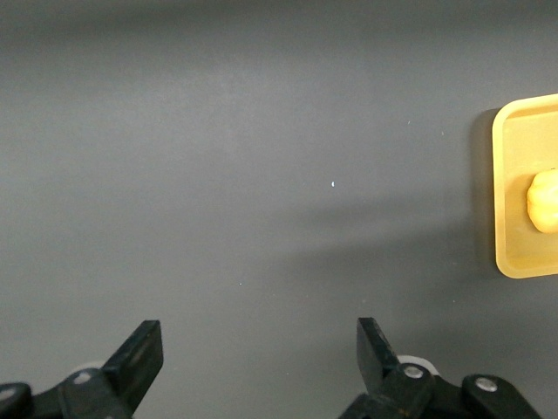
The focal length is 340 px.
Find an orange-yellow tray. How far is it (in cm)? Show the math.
Pixel: (526, 124)
Edge pixels: (525, 99), (525, 277)
Span in the image = 277 - 99 = 178 px
Actual span ~ 26.3 cm
Distance from the camera = focal length * actual span / span in the image = 340 * 26.3 / 178 = 50.2 cm
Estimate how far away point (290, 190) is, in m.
0.524
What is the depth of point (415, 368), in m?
0.106
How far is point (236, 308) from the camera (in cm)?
56.4
